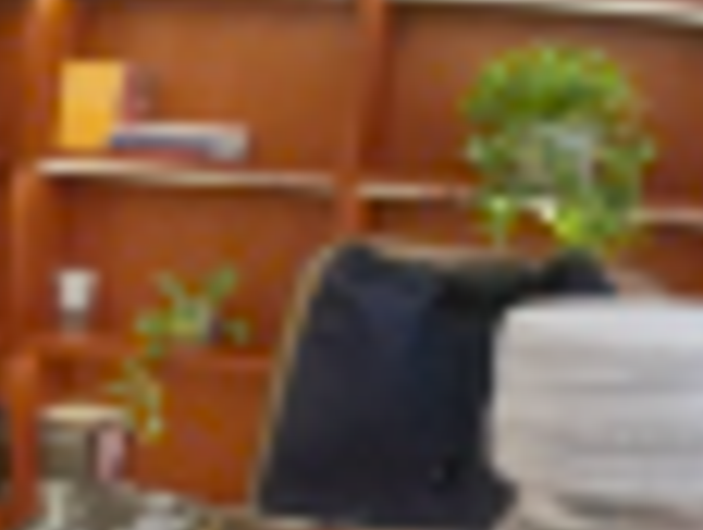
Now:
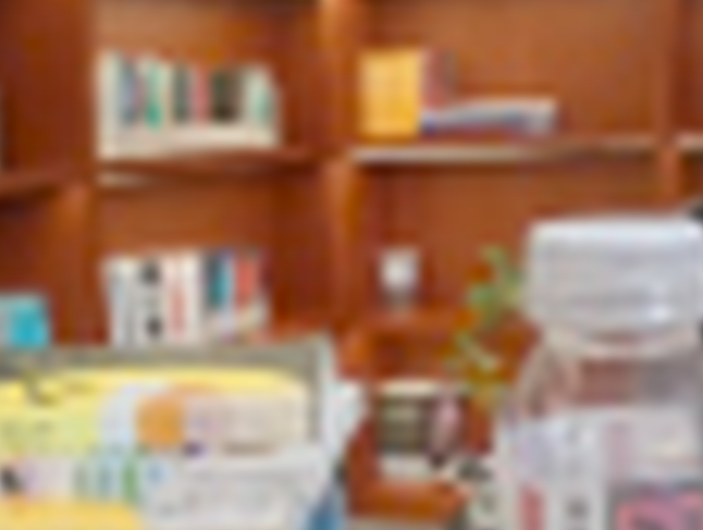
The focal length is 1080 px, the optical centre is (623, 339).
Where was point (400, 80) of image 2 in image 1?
[98, 91]
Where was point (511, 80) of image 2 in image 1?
[208, 103]
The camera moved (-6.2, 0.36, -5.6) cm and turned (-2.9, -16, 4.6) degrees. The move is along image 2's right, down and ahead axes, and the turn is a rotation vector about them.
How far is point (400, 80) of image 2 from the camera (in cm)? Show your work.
In image 1: (98, 91)
Lens distortion: too large to triangulate
Depth by eye ≈ 249.7 cm
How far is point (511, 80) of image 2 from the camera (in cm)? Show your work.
In image 1: (208, 103)
Lens distortion: too large to triangulate
Depth by eye ≈ 258.2 cm
